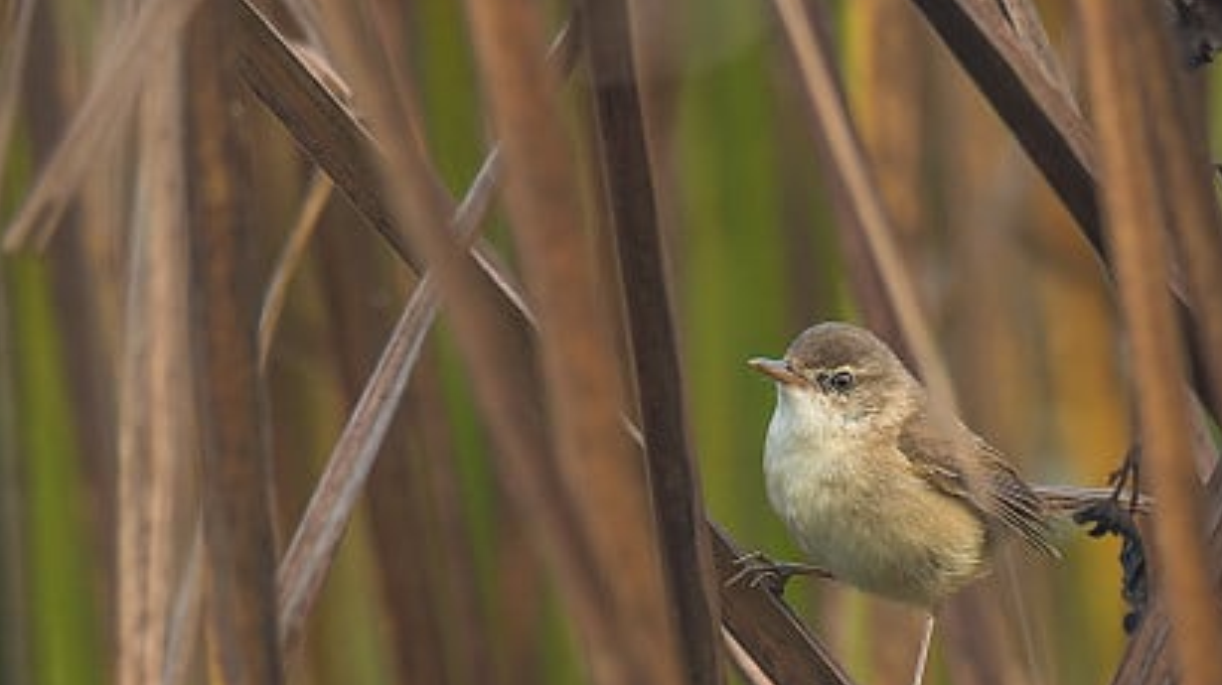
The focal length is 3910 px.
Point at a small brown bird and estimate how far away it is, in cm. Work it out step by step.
Position in the image: (892, 478)
Edge pixels: (782, 358), (982, 576)
Apparent span = sqrt((982 - 782)**2 + (576 - 358)**2) = 296 px
Real span ~ 6.2 cm
Distance = focal length * real span / apparent span = 3910 * 6.2 / 296 = 81.9 cm
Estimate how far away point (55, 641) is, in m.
0.720
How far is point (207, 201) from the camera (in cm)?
50.7
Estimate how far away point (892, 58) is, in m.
0.768
